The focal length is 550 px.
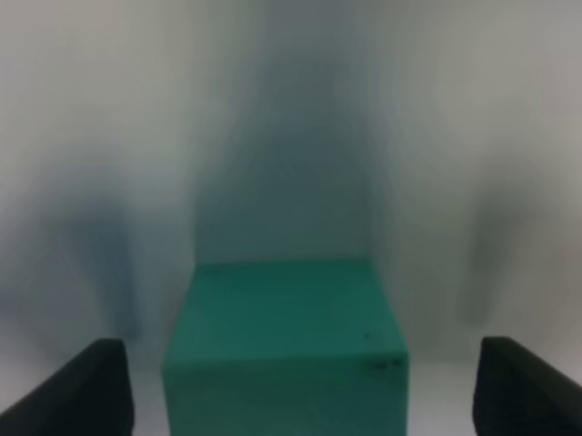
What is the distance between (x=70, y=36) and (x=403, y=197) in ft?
0.262

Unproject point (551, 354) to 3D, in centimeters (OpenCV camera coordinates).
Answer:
(6.8, 3.6, 14.5)

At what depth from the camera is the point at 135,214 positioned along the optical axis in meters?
0.129

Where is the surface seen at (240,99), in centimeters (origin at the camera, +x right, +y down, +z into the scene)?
(-1.1, -2.5, 12.0)

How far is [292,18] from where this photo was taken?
4.52 inches

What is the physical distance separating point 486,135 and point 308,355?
6.3cm

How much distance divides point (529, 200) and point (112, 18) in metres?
0.100

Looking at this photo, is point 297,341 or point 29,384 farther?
point 29,384

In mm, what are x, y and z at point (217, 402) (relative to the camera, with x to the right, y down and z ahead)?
(-13, 34, 101)

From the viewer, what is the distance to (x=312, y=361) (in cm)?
10.0

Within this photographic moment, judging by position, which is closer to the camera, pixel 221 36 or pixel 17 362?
pixel 221 36

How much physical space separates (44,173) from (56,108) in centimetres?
1.5

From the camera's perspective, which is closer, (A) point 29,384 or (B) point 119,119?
(B) point 119,119

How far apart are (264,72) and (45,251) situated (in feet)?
0.218

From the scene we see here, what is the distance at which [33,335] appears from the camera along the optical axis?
14.0 centimetres

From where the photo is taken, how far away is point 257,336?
10.6 cm

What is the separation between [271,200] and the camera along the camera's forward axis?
5.02 inches

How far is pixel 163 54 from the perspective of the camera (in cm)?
11.7

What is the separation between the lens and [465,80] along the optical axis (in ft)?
0.391

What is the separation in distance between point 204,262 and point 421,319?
0.056m

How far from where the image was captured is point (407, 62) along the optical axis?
0.386 feet
